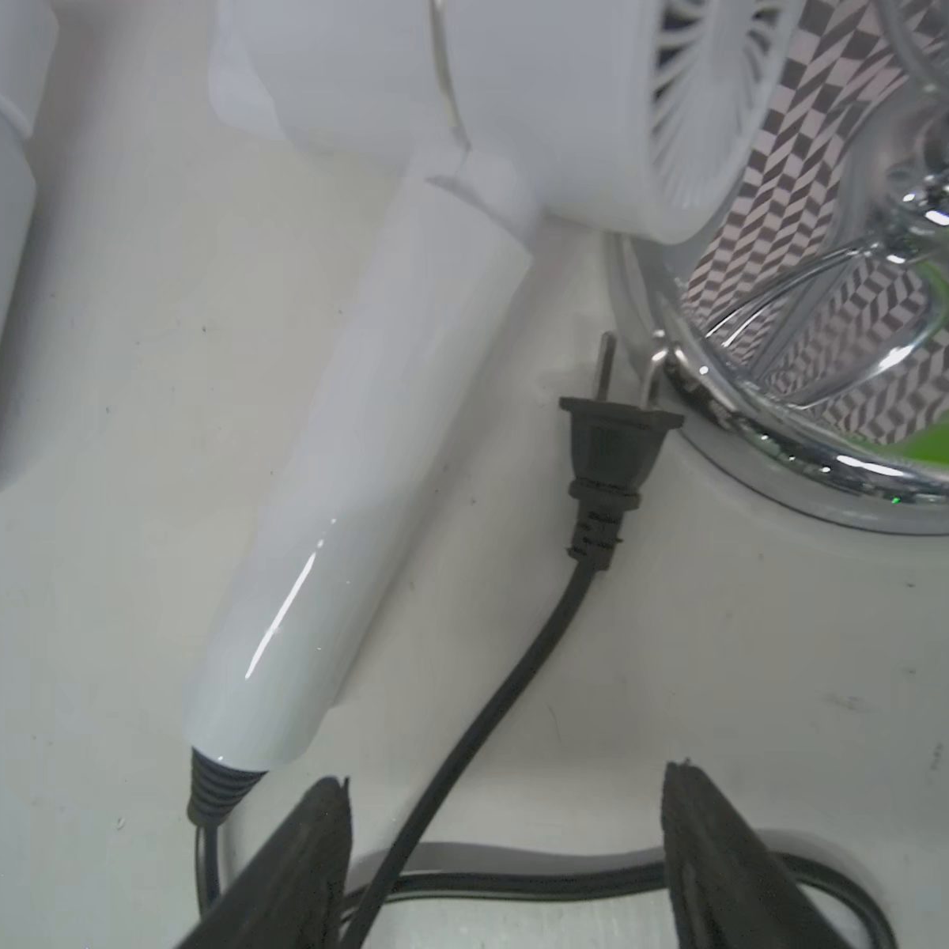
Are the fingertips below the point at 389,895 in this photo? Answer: no
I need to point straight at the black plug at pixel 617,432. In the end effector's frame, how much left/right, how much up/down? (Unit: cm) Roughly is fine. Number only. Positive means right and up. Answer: [+3, +4]
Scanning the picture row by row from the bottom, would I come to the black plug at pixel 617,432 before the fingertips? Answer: no
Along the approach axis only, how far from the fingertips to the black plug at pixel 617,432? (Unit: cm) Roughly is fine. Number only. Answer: 5
